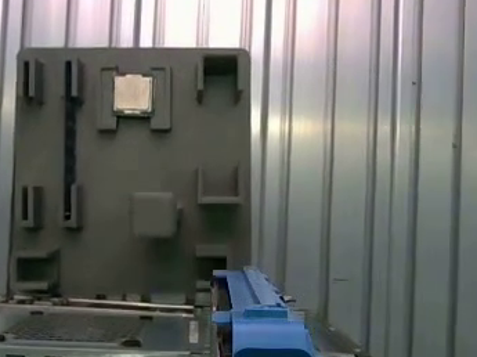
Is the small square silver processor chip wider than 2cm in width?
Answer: yes
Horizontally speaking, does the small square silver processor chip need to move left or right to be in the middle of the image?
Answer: right
